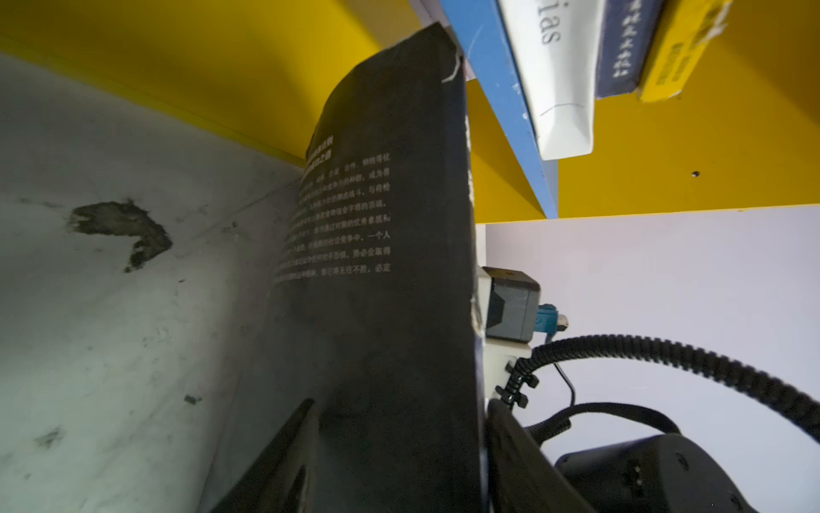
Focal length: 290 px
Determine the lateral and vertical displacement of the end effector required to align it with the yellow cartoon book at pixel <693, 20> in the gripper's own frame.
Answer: You'd move 7.2 centimeters right and 10.4 centimeters up.
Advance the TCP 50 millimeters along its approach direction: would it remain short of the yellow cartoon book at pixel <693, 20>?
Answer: No
